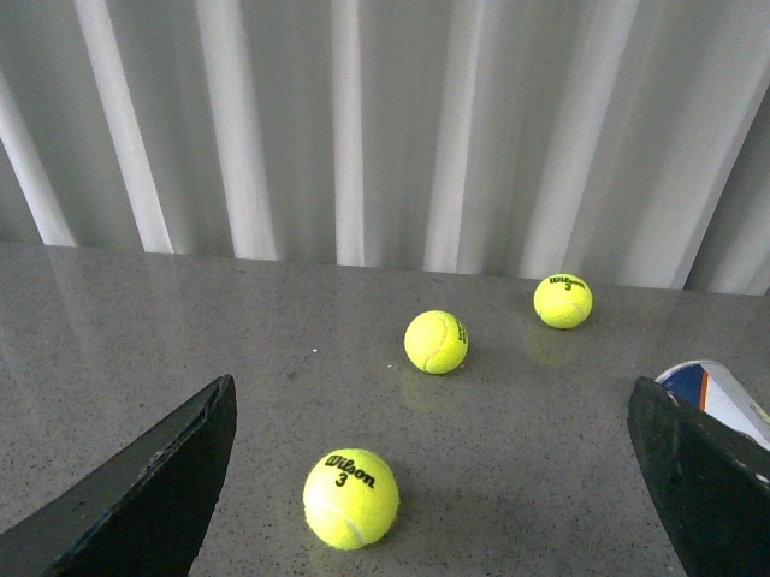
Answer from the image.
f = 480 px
The can at pixel (722, 394) sits 32.0 cm from the gripper's fingertips.
